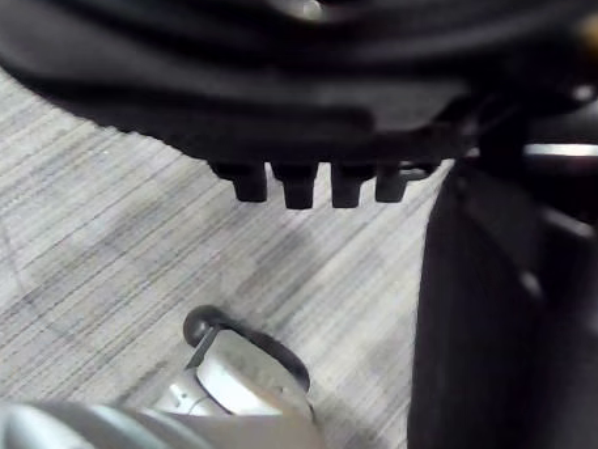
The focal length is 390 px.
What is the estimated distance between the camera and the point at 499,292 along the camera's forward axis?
0.05 m

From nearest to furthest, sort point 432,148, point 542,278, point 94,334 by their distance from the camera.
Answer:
point 542,278
point 432,148
point 94,334

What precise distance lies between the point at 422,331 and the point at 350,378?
0.56 metres

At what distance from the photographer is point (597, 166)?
50mm

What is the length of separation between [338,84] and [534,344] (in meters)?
0.04

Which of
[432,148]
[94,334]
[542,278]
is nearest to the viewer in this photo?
[542,278]

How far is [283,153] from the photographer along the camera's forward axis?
8.1 centimetres

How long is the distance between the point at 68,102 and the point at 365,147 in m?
0.05

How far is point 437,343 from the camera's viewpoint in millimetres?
62

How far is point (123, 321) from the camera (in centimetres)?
57.7

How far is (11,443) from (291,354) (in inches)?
17.26

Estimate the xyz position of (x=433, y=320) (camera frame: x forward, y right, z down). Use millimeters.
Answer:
(64, 22, 16)

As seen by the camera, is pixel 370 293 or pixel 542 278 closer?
pixel 542 278

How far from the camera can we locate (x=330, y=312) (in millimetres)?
605

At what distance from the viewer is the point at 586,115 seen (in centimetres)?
5.0

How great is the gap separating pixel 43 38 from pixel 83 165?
642mm

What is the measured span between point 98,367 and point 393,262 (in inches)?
17.99

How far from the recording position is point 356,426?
22.71 inches

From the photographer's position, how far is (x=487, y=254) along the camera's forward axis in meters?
0.05

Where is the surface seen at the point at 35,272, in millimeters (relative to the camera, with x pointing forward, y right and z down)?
(581, -372, 69)

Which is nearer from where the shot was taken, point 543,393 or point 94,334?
point 543,393

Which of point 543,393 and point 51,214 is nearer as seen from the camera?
point 543,393

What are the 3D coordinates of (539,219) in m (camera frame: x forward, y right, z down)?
(0.046, 0.029, -0.001)
